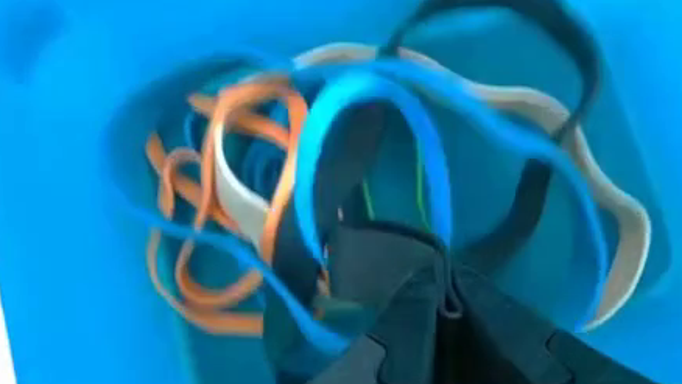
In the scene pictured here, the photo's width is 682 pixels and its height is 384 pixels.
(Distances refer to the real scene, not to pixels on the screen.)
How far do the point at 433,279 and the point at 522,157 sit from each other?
0.086 meters

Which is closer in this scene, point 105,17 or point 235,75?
point 105,17

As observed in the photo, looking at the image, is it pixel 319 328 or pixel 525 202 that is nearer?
pixel 319 328

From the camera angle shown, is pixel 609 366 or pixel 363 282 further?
pixel 363 282

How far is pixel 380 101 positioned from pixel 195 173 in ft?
0.201

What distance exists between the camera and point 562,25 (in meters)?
0.150

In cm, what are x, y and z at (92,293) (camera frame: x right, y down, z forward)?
(-6.0, 2.5, 12.9)

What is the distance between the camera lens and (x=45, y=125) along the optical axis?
12.9cm

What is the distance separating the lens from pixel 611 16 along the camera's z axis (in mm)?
155

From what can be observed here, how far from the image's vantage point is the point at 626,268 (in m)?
0.154

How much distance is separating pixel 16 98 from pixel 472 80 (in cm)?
13.1

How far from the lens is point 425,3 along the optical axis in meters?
0.149

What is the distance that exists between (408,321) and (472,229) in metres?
0.094

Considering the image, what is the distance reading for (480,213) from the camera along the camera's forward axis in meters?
0.165

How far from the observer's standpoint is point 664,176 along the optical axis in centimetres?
15.0

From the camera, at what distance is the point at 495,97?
6.18 inches

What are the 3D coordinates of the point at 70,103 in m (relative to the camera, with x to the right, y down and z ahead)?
(-0.069, -0.023, 0.136)
